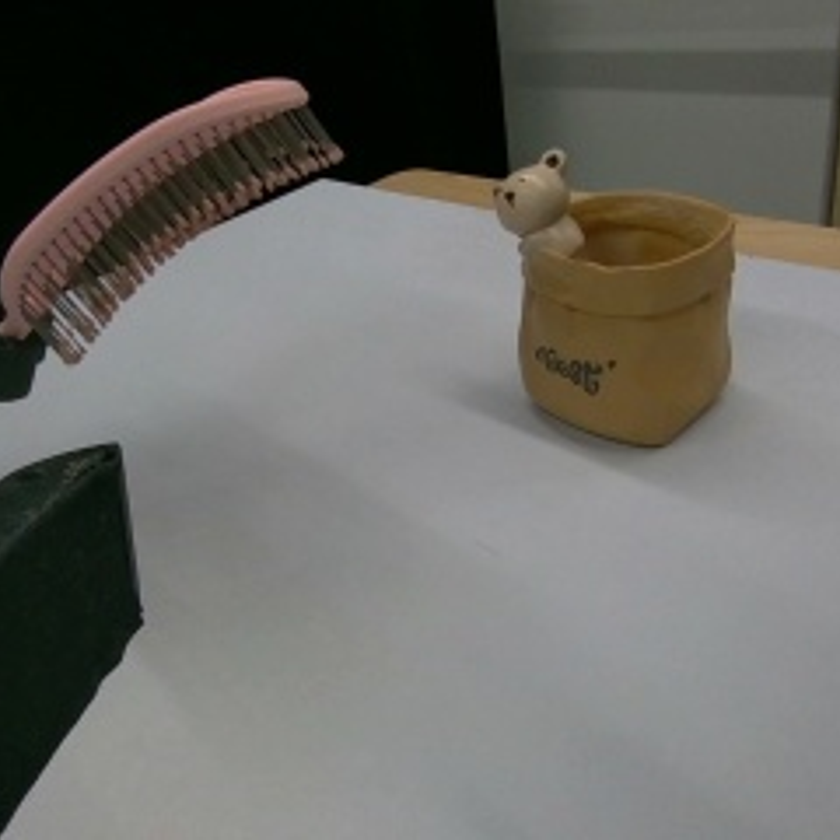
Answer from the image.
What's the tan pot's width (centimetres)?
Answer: roughly 7.5 cm
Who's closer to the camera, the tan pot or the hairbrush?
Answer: The hairbrush is the nearer one.
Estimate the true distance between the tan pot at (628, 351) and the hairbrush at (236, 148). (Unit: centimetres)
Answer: Approximately 14.7 cm.
